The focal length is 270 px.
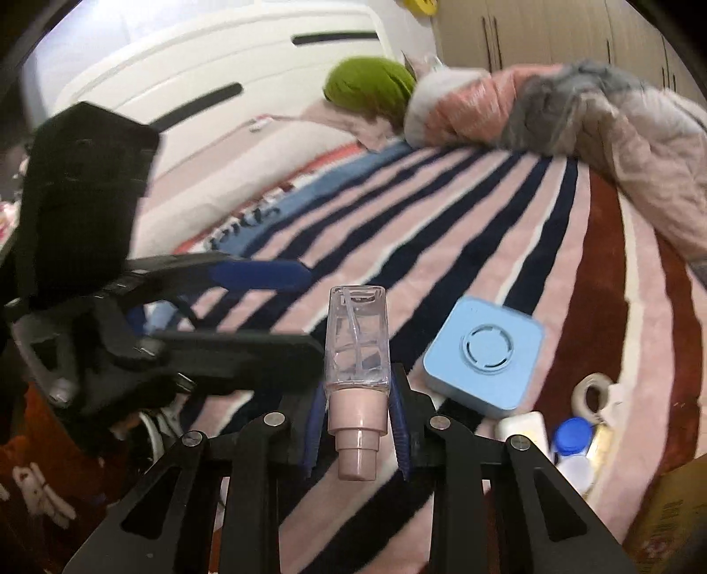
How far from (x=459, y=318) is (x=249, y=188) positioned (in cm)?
44.4

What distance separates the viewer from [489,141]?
485 mm

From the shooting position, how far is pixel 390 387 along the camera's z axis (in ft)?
0.328

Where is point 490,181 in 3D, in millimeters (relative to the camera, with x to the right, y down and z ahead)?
(242, -211, 401)

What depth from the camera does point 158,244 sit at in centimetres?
37.7

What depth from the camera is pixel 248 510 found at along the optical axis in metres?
0.041

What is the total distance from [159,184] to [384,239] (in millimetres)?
636

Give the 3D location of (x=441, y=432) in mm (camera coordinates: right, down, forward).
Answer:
(26, 38, 69)

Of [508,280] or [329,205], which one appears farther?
[329,205]

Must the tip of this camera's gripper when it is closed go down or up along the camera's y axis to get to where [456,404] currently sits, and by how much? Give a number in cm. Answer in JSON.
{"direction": "down", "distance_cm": 4.1}

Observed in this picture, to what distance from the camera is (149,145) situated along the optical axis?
100mm

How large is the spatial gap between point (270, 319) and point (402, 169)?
378 mm

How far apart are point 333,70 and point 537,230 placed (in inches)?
25.80

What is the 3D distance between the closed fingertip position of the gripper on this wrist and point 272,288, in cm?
6.8

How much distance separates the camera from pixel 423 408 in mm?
84

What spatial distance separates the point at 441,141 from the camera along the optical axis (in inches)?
20.59

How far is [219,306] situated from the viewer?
0.306 m

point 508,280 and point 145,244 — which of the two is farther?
point 145,244

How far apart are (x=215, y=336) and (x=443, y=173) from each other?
1.605 ft

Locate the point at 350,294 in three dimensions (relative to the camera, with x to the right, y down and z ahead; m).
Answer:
(-0.001, -0.003, 0.132)

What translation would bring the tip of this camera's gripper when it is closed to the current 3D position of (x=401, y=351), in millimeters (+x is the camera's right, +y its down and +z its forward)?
(41, 6, 96)

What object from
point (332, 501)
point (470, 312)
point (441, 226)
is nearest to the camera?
point (332, 501)

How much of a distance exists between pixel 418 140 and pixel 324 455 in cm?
63.3

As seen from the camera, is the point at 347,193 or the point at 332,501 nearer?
the point at 332,501

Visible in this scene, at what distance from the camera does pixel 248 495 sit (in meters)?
0.046

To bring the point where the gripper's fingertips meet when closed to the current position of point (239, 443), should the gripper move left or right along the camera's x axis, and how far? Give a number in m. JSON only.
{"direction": "left", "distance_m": 0.032}

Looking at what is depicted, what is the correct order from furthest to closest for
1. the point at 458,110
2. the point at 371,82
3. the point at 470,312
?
1. the point at 371,82
2. the point at 458,110
3. the point at 470,312
